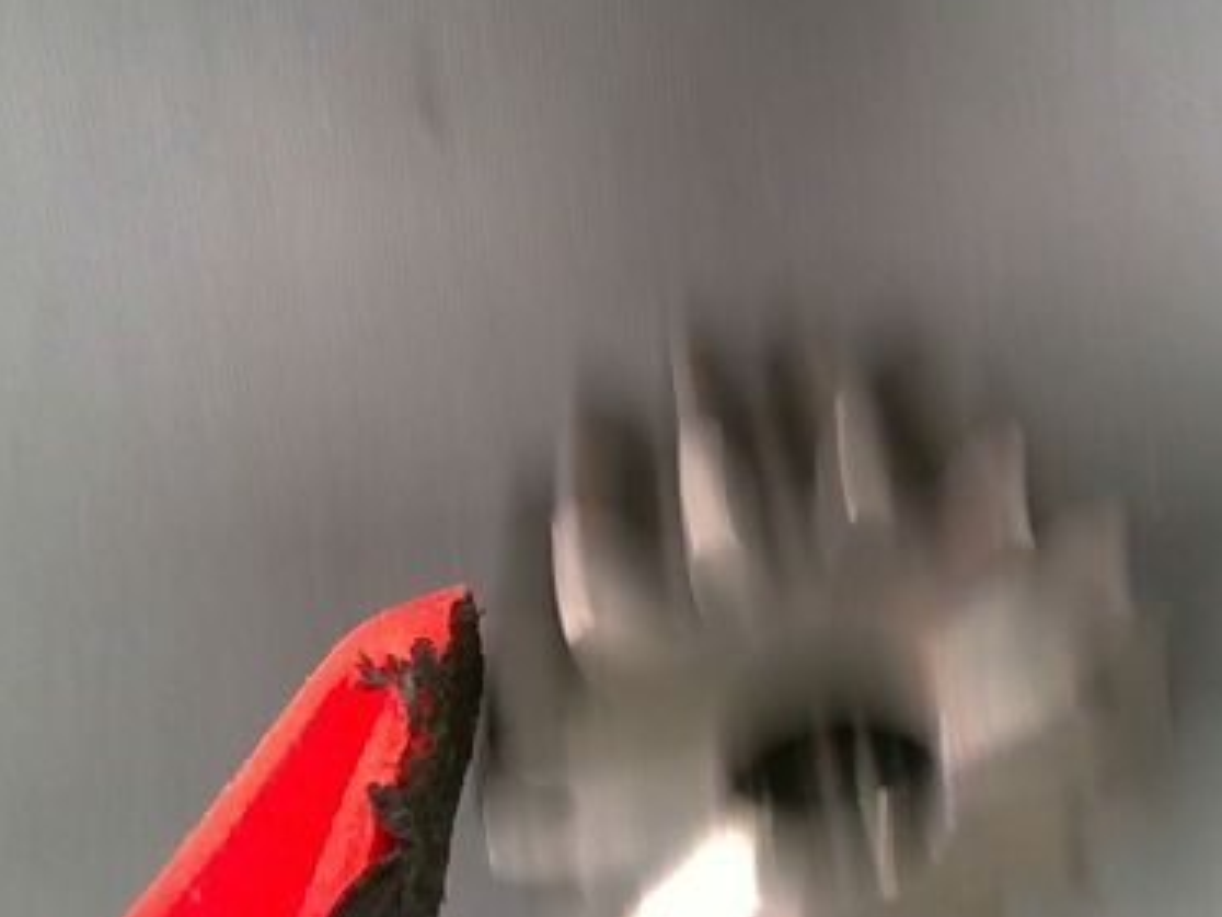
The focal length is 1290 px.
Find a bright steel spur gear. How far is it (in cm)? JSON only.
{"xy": [852, 708], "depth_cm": 9.5}
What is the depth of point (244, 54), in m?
0.097
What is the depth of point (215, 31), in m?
0.096
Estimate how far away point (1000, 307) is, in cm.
11.3
